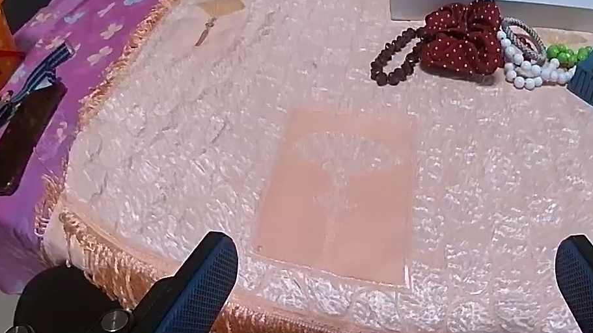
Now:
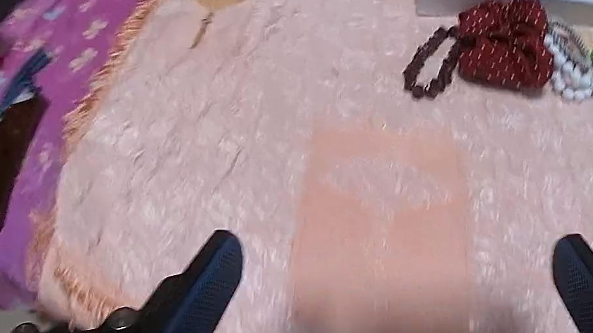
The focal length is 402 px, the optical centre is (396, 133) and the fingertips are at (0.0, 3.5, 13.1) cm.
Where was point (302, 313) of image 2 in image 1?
[262, 249]
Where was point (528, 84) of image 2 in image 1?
[480, 72]
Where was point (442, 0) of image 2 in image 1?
[414, 6]
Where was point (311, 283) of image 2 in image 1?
[272, 226]
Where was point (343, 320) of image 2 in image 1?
[296, 257]
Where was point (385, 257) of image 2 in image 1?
[338, 208]
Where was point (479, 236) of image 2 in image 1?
[421, 194]
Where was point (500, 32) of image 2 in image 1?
[458, 29]
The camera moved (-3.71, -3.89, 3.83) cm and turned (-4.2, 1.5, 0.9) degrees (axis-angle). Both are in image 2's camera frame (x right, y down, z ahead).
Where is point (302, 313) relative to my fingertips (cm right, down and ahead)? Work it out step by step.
In image 1: (262, 249)
Lens distortion: too large to triangulate
Estimated depth ~ 19.1 cm
Right of the camera ~ -4.9 cm
Down from the camera ~ 9.4 cm
Offset = (right, down, depth) - fingertips = (-4.9, 9.4, 19.1) - (0.0, 3.5, 13.1) = (-4.9, 5.9, 6.0) cm
Would closing now pinch that exact spot? no
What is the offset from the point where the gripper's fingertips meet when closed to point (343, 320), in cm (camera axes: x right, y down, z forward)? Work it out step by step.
In image 1: (296, 257)
Lens distortion: too large to triangulate
Estimated depth ~ 18.9 cm
Right of the camera ~ -2.7 cm
Down from the camera ~ 9.6 cm
Offset = (right, down, depth) - fingertips = (-2.7, 9.6, 18.9) - (0.0, 3.5, 13.1) = (-2.7, 6.1, 5.8) cm
Would closing now pinch that exact spot? no
